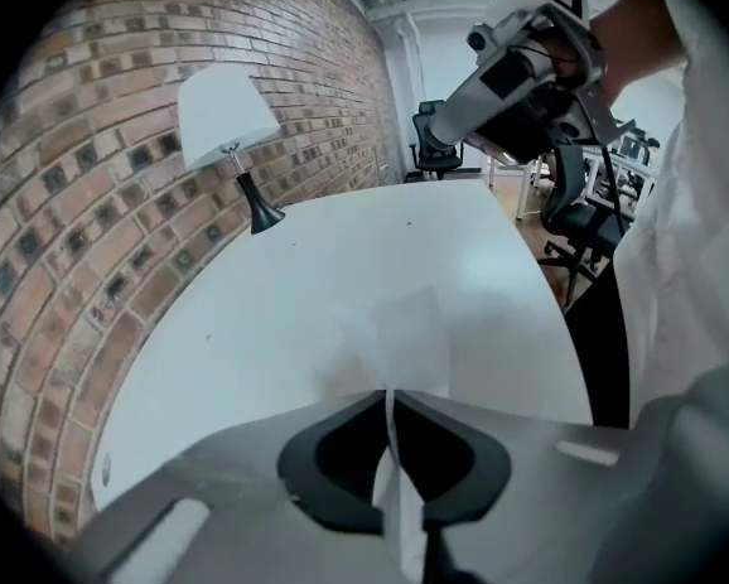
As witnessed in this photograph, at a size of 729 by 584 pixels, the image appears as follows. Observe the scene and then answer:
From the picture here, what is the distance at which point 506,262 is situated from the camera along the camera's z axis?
0.520ft

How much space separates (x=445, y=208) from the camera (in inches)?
10.51

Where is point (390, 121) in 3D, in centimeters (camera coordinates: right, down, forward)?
(27.6, -212.9, 190.4)

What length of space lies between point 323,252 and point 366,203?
0.167 m

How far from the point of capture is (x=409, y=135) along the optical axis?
244.9 centimetres

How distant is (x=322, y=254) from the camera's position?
25.9 cm

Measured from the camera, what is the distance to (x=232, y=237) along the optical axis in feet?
1.505

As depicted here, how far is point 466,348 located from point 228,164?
2.155ft

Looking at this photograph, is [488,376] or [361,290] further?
[361,290]

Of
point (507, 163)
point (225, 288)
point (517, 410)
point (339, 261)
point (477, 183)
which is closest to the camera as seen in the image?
point (517, 410)

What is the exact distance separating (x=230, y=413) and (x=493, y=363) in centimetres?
20.7

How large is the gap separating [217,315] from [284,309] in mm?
122

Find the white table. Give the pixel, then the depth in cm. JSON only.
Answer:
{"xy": [326, 257], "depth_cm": 24.7}

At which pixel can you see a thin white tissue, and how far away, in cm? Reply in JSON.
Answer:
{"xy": [401, 338], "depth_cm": 14.2}

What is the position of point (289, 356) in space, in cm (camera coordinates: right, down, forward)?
(-6.5, 5.5, 15.4)

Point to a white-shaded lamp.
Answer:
[228, 117]

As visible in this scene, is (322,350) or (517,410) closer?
(517,410)

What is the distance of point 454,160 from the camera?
183.0cm

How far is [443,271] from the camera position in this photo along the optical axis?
0.174 metres

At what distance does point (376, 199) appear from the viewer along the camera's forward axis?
360 millimetres
